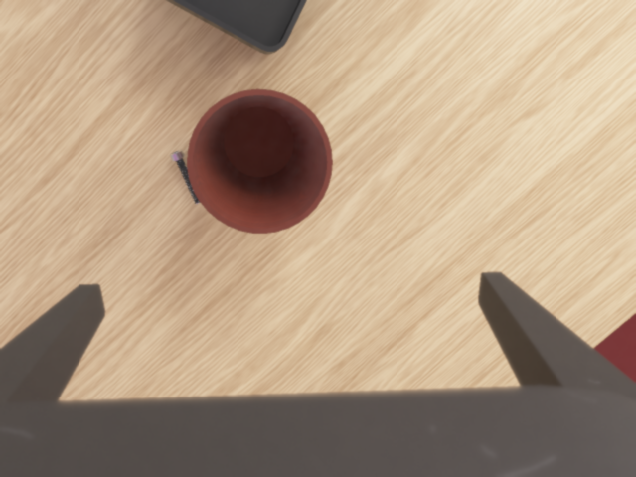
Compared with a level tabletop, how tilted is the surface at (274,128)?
Around 0°.
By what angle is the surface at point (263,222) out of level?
Around 83°.
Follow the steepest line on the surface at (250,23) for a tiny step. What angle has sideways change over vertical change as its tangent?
Around 90°.
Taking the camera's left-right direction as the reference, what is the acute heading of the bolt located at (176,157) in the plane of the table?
Around 70°.
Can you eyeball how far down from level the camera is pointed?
Around 72°.
